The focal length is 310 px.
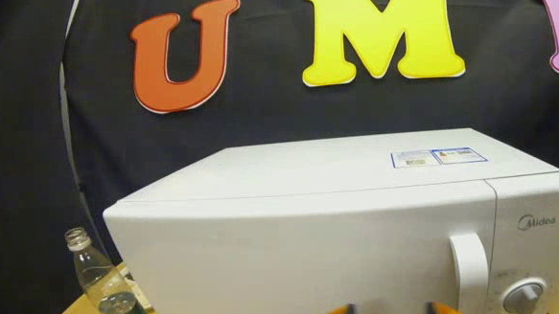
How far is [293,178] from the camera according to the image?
0.243 meters

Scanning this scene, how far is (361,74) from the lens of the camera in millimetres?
601

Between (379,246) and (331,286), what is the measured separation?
0.172 feet

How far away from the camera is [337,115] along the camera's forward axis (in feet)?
2.044

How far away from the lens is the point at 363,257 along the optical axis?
18.1 centimetres

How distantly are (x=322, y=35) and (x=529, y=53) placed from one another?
1.541ft

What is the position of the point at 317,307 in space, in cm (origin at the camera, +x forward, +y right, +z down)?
(20.6, 2.0, 12.8)

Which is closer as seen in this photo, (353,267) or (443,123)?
(353,267)

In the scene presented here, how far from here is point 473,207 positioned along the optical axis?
156mm

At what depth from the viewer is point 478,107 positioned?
53.3 cm

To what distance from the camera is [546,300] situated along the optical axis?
0.522ft

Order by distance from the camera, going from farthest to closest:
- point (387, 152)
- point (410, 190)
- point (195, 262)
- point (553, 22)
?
point (553, 22) > point (387, 152) > point (195, 262) > point (410, 190)

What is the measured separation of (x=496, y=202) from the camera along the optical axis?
15.1 centimetres

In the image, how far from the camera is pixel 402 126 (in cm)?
59.0

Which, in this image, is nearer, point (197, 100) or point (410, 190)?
point (410, 190)

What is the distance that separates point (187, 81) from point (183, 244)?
0.559m

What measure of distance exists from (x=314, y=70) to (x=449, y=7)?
34.2 centimetres

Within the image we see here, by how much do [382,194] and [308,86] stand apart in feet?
1.619

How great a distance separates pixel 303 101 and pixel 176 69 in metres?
0.331

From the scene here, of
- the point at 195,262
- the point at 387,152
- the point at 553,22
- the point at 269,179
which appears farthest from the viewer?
the point at 553,22

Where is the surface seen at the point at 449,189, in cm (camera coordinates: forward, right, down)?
(16.8, 10.4, 2.3)

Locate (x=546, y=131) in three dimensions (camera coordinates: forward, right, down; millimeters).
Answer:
(483, 573, -78)

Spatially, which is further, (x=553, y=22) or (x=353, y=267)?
(x=553, y=22)
